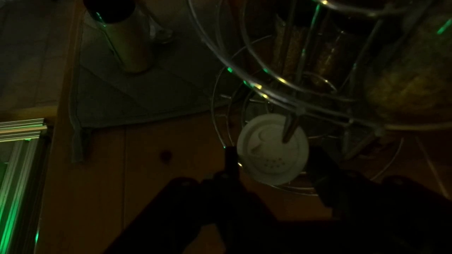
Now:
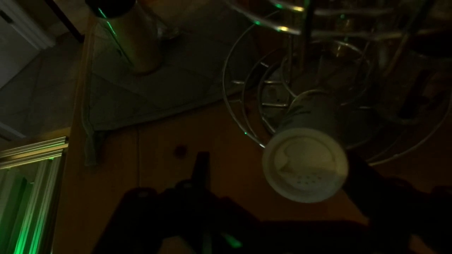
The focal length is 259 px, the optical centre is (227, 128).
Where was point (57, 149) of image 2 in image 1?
[34, 130]
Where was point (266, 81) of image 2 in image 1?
[251, 99]
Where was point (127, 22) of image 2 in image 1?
[125, 28]
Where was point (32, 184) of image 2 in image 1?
[7, 164]
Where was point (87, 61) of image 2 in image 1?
[75, 51]
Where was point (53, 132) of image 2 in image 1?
[28, 109]
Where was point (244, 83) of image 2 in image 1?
[231, 98]
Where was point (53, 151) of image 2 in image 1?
[30, 132]
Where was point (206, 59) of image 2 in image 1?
[196, 67]
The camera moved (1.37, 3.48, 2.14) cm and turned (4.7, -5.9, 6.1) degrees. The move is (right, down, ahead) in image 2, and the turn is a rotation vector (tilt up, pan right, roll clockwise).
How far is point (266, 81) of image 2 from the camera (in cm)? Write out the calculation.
Same point in image 1: (251, 99)
Lens distortion: small
With the camera's turn undone = (251, 99) rotated by (-4.7, 5.9, -6.1) degrees = (276, 116)
Disparity in y = 116 − 81 = 35 px
Pixels from centre = 116 − 128 = -12 px
Depth = (focal length × move down − pixels from centre × move ahead) / disparity = (259 × 3.48 − (-12) × 2.14) / 35 = (901.32 − (-25.68)) / 35 = 927 / 35 = 26.5 cm
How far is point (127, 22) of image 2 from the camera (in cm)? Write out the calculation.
Same point in image 1: (125, 28)
Lens distortion: small
With the camera's turn undone = (125, 28) rotated by (-4.7, 5.9, -6.1) degrees = (149, 64)
Disparity in y = 64 − 22 = 42 px
Pixels from centre = 64 − 128 = -64 px
Depth = (focal length × move down − pixels from centre × move ahead) / disparity = (259 × 3.48 − (-64) × 2.14) / 42 = (901.32 − (-136.96)) / 42 = 1038.28 / 42 = 24.7 cm
